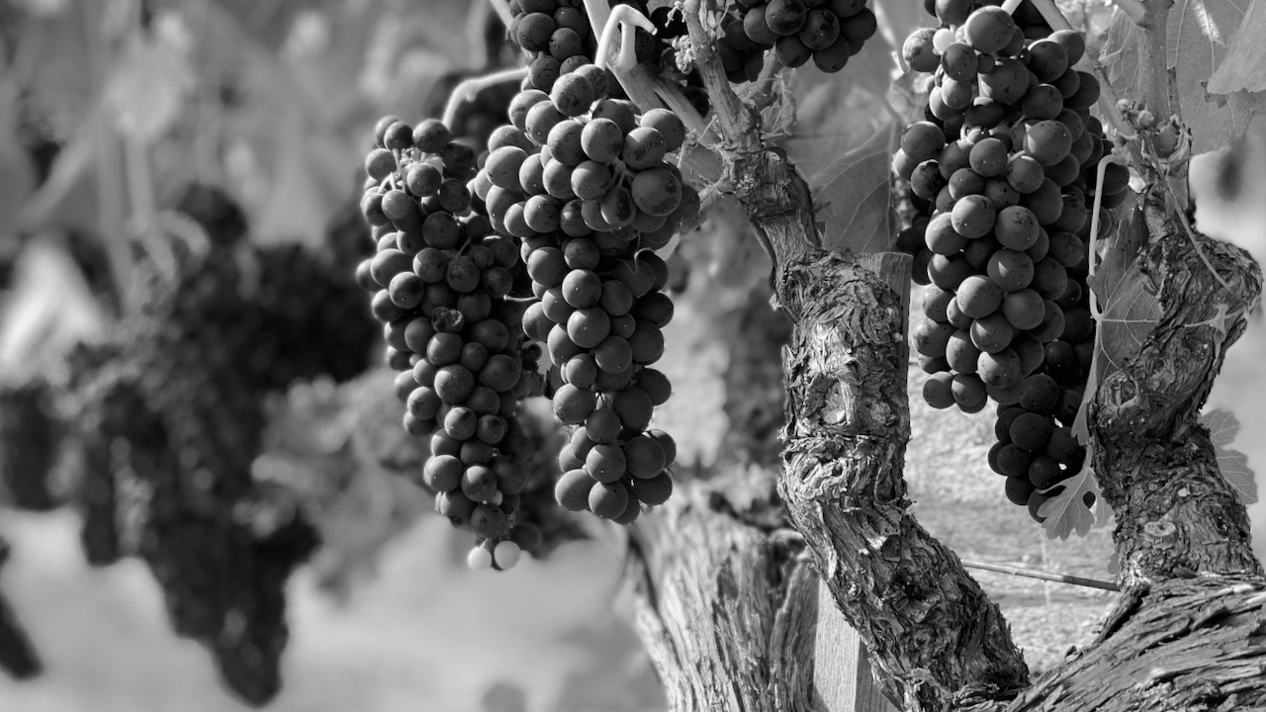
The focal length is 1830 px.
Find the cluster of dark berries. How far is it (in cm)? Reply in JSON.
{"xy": [452, 327], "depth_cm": 72.7}
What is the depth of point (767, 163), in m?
0.710
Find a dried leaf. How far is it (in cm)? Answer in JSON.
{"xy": [1118, 311], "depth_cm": 68.2}
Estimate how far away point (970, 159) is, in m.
0.656
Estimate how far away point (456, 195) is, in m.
0.743
